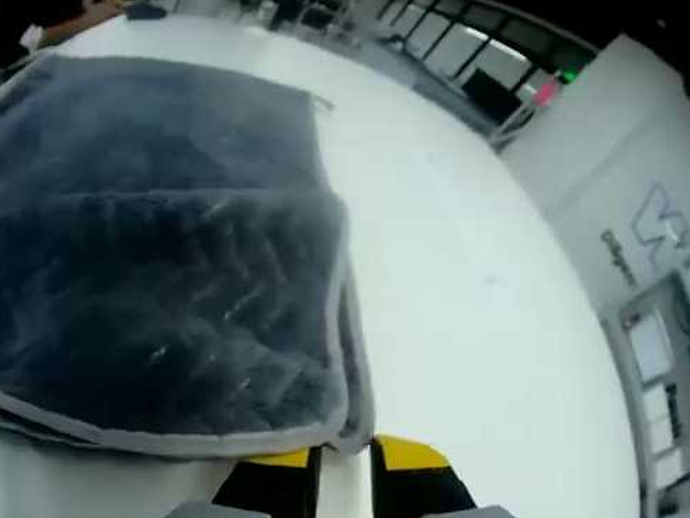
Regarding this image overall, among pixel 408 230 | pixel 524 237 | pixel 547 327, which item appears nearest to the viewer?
pixel 408 230

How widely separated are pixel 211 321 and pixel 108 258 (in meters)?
0.05

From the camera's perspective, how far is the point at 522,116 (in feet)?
6.89

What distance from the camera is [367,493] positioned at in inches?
3.96

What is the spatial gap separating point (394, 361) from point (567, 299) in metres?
0.46

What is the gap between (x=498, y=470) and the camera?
14.0cm

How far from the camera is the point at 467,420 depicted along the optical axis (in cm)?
15.3

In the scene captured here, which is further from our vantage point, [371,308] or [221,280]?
[371,308]

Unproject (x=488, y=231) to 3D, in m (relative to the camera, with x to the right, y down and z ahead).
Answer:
(0.182, -0.039, 0.348)

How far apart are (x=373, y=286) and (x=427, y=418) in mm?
84

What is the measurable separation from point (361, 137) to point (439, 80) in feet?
7.55

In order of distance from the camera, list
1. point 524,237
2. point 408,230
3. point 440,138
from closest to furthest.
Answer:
point 408,230 < point 524,237 < point 440,138

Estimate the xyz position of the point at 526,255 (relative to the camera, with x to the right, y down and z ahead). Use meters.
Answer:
(0.274, -0.014, 0.393)

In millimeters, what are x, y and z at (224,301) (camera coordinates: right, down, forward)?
(-51, 17, 117)

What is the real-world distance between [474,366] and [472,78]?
404.9 centimetres

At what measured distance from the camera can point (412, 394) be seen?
145 mm

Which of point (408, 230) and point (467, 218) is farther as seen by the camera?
point (467, 218)

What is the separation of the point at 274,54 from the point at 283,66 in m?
0.08

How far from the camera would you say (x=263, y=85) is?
0.887 feet

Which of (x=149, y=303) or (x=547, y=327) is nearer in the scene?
(x=149, y=303)

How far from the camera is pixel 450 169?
41.7 cm

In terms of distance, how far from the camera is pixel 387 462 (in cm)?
7.5

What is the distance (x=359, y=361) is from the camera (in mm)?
126
